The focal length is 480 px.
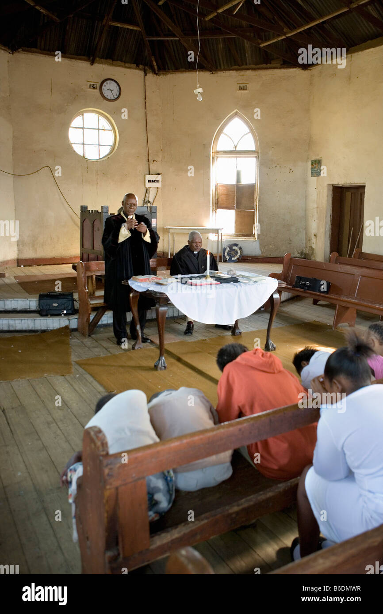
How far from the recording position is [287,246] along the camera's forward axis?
1144cm

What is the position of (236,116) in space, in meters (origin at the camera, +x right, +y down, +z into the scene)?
(1.05, -4.47, 11.29)

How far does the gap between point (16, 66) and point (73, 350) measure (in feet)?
22.7

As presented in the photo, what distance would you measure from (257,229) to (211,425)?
949 cm

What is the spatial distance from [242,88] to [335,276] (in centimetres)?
638

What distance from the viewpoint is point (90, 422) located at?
218cm

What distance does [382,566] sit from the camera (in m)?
1.65

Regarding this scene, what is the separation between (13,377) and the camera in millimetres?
4855

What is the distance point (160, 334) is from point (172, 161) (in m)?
7.43

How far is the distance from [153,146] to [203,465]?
10.3 meters

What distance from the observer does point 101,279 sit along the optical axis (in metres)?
8.66

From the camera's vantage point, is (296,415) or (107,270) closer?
(296,415)

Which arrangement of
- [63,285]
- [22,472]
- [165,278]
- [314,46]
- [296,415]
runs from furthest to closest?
1. [314,46]
2. [63,285]
3. [165,278]
4. [22,472]
5. [296,415]

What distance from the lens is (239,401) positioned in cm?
269

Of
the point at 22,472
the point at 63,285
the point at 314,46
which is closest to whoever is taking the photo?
the point at 22,472

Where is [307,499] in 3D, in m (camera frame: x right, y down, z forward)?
(0.53, 0.88, 2.20)

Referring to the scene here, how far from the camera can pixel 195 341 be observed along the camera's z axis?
6.19 meters

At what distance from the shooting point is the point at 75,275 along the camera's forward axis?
30.0 feet

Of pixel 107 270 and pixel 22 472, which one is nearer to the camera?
pixel 22 472

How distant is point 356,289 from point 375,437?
16.1 ft

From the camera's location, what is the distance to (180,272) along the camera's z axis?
642cm

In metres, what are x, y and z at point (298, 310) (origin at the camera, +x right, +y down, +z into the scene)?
(1.75, 0.06, 7.90)

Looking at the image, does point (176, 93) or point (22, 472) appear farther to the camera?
point (176, 93)
